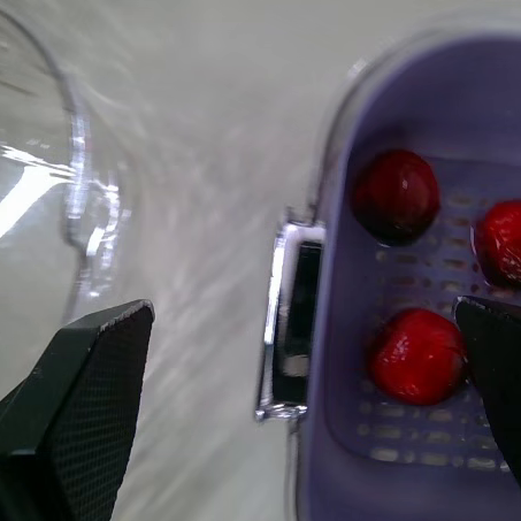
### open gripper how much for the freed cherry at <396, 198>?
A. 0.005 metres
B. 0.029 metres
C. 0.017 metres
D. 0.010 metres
B

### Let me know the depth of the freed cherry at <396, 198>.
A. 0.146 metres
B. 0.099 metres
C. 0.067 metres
A

